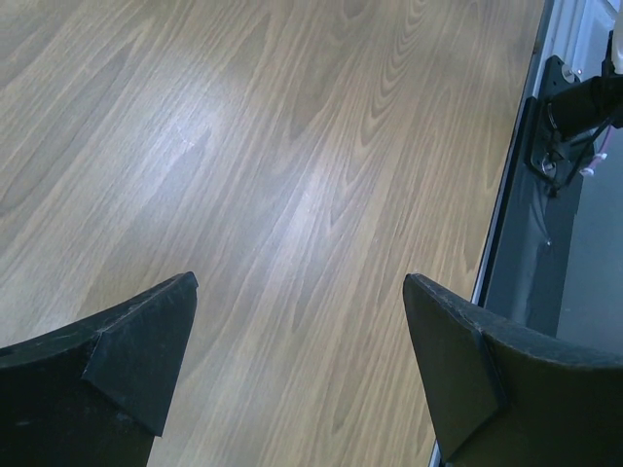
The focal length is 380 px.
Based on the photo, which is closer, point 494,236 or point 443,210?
point 443,210

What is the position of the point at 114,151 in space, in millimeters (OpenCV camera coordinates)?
(-143, -63, 270)

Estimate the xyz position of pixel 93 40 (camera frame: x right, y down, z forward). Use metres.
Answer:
(-0.161, -0.145, 0.275)

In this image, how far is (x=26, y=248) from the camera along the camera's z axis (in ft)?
0.784

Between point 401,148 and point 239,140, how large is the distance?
6.78 inches

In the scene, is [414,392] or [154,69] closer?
[154,69]

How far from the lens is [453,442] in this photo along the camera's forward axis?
0.101 m

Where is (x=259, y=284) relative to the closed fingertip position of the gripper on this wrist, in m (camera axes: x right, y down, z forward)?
(-0.038, 0.020, 0.155)

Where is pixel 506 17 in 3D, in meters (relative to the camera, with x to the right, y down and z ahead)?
(0.265, -0.306, 0.519)

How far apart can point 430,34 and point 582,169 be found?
0.978 feet

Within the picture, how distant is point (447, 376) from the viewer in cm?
10.5

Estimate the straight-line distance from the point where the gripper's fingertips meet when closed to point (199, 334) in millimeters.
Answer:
160

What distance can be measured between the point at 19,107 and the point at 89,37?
0.071 metres

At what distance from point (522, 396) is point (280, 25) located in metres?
0.368

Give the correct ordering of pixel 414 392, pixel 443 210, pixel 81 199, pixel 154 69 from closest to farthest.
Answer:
1. pixel 81 199
2. pixel 154 69
3. pixel 414 392
4. pixel 443 210

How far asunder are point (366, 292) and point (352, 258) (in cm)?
3.4

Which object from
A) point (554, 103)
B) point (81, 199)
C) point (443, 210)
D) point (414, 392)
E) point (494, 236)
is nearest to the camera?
point (81, 199)

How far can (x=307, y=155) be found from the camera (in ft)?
1.121

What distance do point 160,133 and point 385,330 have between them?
0.255m

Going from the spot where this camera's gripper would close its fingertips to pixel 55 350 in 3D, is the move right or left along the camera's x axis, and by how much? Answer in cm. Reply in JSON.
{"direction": "left", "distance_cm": 4.6}

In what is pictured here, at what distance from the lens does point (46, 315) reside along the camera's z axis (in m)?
0.238

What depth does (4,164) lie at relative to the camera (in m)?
0.240

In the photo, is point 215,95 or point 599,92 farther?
point 599,92

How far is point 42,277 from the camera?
0.240 m

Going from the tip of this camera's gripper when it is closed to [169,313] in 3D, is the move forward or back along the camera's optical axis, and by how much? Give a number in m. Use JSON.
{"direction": "back", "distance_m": 0.025}

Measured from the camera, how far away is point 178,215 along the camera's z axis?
0.284 m

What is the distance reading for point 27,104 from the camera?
0.251m
